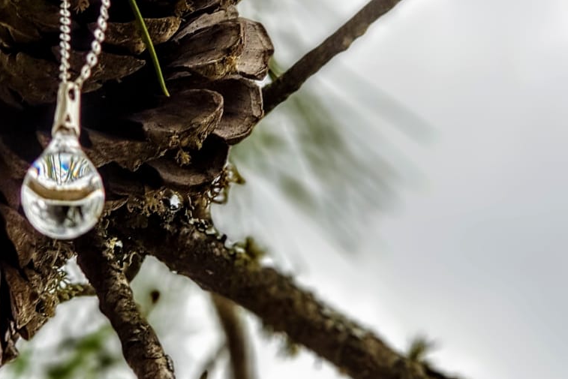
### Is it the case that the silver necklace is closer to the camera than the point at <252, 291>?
yes

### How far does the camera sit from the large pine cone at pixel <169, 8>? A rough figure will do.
around 35 centimetres

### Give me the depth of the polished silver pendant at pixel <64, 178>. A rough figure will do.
around 31 centimetres

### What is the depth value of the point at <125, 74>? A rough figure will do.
around 35 centimetres

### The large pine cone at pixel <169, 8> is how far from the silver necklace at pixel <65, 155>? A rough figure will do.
around 5 centimetres

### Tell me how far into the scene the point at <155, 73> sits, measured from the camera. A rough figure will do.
around 35 centimetres

